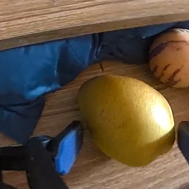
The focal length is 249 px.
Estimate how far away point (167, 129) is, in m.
0.13
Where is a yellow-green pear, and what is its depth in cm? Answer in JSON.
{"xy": [128, 119], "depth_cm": 12.4}
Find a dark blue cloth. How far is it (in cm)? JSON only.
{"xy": [21, 78], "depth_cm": 14.1}
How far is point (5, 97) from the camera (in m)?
0.14
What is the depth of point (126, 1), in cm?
15.0
